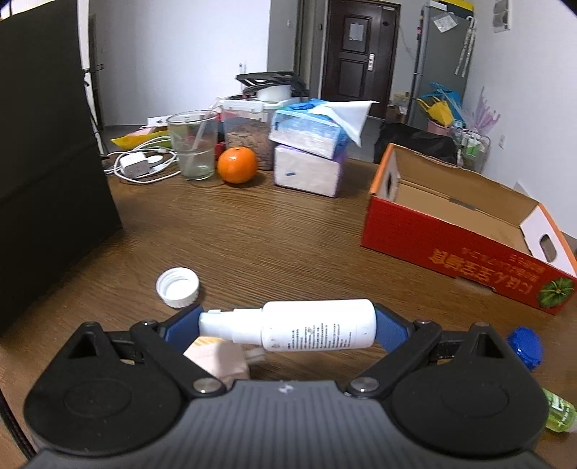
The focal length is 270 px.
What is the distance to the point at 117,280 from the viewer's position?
25.2cm

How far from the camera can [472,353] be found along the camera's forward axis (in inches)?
2.69

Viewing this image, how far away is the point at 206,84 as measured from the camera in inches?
95.55

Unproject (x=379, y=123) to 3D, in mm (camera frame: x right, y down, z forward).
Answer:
(1404, -1769, 3661)

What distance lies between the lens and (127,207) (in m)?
0.360

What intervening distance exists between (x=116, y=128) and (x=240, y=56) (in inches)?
88.04

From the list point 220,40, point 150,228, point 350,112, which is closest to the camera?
point 150,228

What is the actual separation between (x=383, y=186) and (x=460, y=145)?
1755 millimetres

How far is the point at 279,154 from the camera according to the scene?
0.383m

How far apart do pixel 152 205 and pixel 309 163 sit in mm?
241

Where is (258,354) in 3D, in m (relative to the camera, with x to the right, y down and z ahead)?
(-0.024, 0.092, 0.205)

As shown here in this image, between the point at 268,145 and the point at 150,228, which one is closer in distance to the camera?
the point at 150,228

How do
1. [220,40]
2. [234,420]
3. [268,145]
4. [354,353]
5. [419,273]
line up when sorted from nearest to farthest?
[234,420] → [354,353] → [419,273] → [268,145] → [220,40]

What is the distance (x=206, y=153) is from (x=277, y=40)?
102.82 inches

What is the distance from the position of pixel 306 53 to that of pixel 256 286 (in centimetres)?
396.6

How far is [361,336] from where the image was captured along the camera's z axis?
4.89 inches

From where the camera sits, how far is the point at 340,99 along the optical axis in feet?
13.335

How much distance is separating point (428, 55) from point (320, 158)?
272.9 centimetres

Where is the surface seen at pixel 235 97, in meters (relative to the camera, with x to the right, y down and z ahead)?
(-0.092, -0.253, 0.423)

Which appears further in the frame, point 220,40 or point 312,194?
point 220,40

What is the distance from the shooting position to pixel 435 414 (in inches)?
1.72

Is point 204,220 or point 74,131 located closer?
point 74,131

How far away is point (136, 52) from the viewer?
234.2cm
